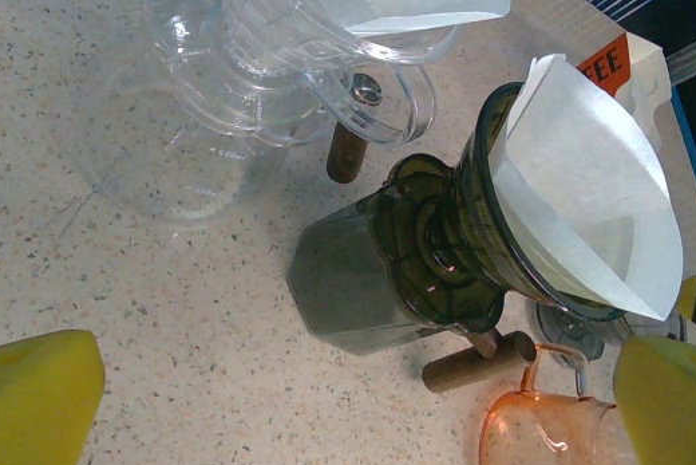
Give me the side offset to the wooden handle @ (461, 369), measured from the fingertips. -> 0.063 m to the right
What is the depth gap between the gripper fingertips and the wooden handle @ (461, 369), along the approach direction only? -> 0.158 m
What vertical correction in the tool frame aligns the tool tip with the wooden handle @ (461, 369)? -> 0.175 m down
